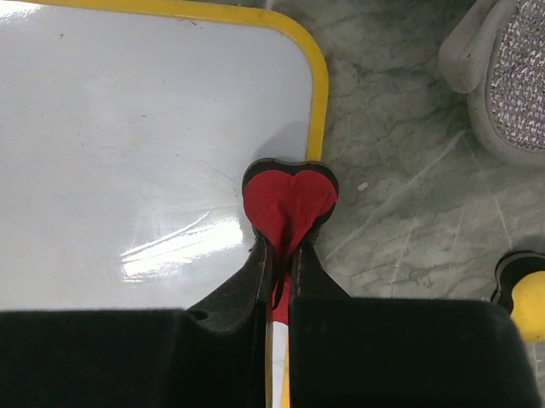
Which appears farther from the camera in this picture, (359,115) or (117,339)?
(359,115)

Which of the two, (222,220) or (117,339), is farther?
(222,220)

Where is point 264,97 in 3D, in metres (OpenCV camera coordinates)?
(-0.003, -0.041, 0.144)

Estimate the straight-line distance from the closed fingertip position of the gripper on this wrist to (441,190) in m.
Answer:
0.070

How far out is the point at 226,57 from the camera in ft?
0.459

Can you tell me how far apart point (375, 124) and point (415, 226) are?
0.050 m

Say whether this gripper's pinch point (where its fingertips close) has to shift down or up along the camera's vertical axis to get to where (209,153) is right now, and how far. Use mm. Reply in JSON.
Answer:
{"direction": "up", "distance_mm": 39}

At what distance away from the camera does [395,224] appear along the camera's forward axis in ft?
0.532

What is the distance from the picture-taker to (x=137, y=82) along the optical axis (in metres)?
0.146

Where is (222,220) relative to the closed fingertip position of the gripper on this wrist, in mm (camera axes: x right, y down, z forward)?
(-29, -11, 15)

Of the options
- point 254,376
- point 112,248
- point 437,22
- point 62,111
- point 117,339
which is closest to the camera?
point 117,339

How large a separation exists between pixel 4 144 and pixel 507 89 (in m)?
0.194

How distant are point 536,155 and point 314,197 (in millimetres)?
85

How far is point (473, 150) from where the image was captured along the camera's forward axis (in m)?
0.147

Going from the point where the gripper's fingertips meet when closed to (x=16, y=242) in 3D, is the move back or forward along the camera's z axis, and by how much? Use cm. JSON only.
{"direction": "forward", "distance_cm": 2.6}

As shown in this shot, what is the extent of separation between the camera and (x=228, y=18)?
0.135m

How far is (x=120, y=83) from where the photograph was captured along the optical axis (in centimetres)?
14.6

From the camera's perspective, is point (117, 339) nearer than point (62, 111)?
Yes

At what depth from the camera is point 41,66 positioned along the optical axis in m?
0.146

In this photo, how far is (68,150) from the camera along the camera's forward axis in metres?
0.158

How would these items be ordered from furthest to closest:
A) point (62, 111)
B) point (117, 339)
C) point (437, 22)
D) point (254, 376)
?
point (62, 111) > point (437, 22) > point (254, 376) > point (117, 339)

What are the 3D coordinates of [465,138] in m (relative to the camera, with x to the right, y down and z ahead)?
(0.080, -0.027, 0.146)

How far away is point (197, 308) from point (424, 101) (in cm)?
11.6

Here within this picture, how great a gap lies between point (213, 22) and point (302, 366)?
0.134m

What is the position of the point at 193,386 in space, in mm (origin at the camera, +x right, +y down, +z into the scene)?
(-8, 19, 38)

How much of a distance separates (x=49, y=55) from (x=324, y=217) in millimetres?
120

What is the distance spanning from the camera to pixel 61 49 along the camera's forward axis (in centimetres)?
14.4
